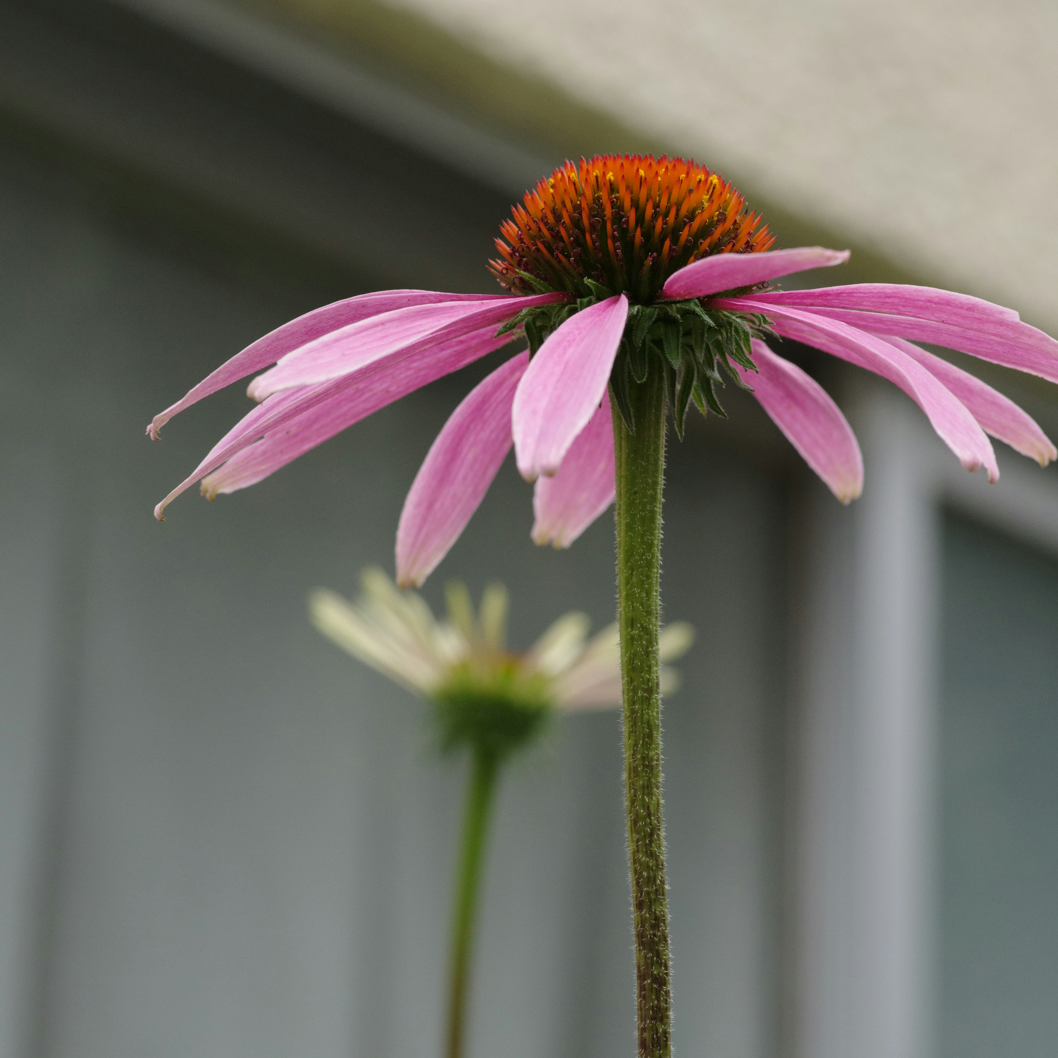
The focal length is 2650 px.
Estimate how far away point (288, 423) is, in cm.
26.3
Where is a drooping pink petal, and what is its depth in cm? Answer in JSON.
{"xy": [962, 333], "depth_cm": 26.2}
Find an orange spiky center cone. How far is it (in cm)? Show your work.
Position in the image: (623, 227)
Opposite edges: (496, 247), (749, 209)
Span in pixels = √((749 − 496)² + (247 − 209)²) = 256 px
True span ≈ 2.8 cm
Depth = focal length × true span ÷ span in pixels = 2650 × 2.8 ÷ 256 = 29.0 cm
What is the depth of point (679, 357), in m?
0.268
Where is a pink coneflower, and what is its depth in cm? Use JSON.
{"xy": [579, 333], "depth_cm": 25.3}
